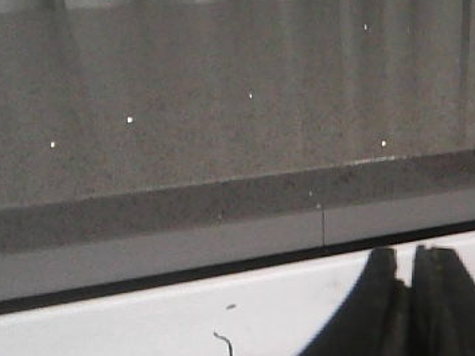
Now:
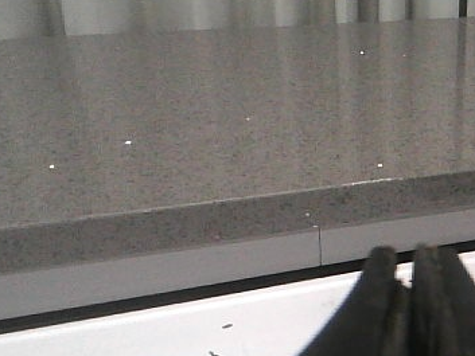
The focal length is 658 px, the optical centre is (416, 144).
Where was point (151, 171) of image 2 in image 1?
[152, 150]
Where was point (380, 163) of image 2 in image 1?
[383, 141]
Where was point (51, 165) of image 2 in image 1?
[52, 143]
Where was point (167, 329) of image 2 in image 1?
[171, 309]
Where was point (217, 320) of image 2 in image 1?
[220, 300]
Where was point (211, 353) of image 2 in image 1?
[215, 334]
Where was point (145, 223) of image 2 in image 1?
[147, 203]
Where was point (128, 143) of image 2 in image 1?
[129, 120]
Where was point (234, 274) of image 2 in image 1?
[237, 254]
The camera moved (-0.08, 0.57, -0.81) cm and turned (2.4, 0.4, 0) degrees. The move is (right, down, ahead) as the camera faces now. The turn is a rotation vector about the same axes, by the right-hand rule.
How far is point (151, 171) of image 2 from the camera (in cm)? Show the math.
In image 1: (152, 150)
Lens distortion: small
With the camera's turn undone = (152, 150) rotated by (-2.4, -0.4, 0) degrees = (146, 178)
Parallax in y = 178 − 171 = 7 px, too small to triangulate
Depth ≈ 61.4 cm
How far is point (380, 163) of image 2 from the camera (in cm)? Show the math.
In image 1: (383, 141)
Lens distortion: small
With the camera's turn undone = (383, 141) rotated by (-2.4, -0.4, 0) degrees = (378, 169)
Parallax in y = 169 − 163 = 6 px, too small to triangulate
Depth ≈ 63.6 cm
